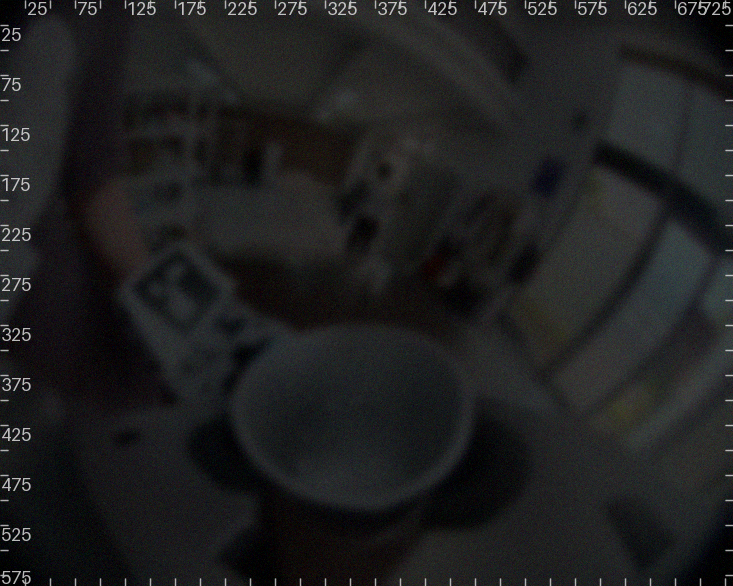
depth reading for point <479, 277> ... 229 centimeters
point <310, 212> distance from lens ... 473 centimeters
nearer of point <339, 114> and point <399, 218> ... point <399, 218>
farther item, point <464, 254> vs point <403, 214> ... point <403, 214>
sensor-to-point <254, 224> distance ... 320 centimeters
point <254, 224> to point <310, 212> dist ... 187 centimeters
